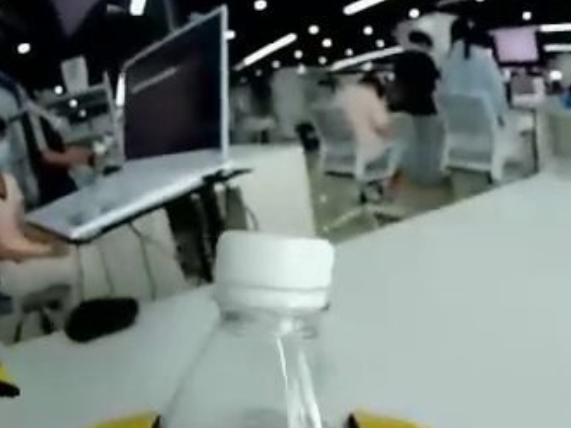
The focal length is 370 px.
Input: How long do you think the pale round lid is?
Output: About 3.0 centimetres, I think.
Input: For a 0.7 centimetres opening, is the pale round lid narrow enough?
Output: No.
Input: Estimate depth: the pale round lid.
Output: The camera is 9.0 centimetres from the pale round lid.
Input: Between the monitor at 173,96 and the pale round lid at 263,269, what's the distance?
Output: I'd say 55.5 centimetres.
